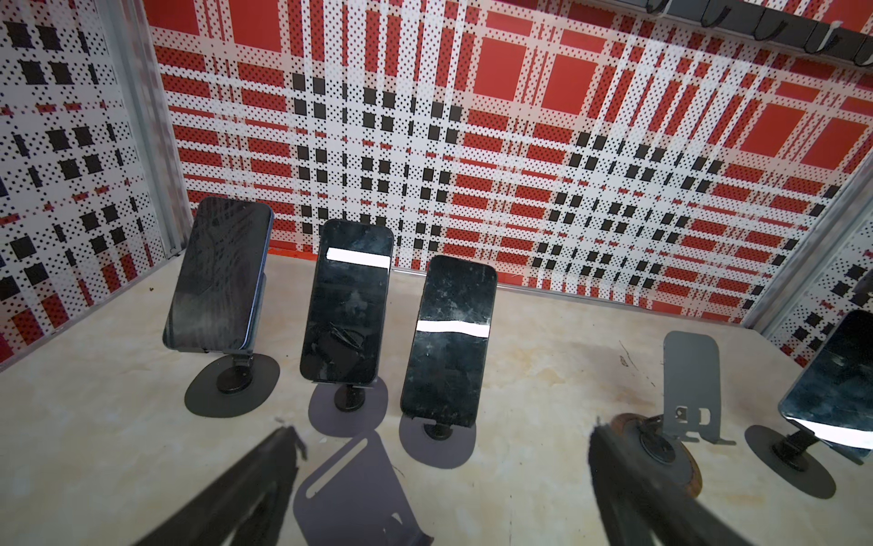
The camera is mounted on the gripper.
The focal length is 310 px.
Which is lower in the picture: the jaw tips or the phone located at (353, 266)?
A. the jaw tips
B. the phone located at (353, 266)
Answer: A
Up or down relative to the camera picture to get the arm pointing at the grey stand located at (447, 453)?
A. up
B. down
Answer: B
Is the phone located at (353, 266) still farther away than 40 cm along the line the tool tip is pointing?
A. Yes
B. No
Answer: B
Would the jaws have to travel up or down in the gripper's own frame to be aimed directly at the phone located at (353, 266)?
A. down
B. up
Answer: A
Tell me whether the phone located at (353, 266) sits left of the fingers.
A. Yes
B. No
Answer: A
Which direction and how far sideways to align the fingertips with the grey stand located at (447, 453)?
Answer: Right: 0.7 cm
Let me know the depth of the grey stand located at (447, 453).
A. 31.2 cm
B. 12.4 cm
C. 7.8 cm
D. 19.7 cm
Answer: A
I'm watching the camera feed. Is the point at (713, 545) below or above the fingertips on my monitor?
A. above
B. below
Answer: B
